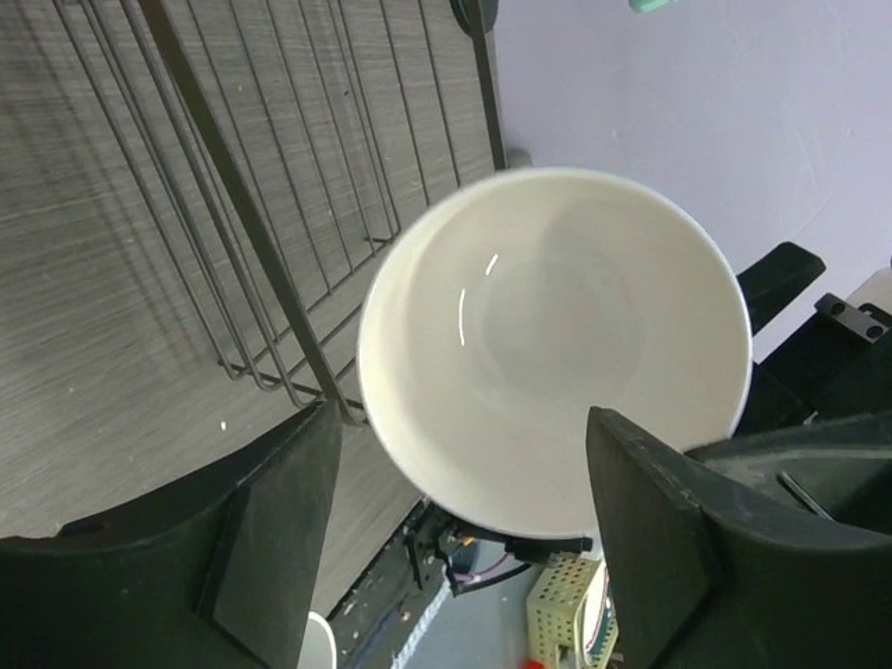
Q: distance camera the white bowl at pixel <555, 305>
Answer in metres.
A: Around 0.198 metres
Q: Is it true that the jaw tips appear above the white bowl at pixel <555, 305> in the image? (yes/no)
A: No
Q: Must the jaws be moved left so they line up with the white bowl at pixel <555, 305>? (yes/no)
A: No
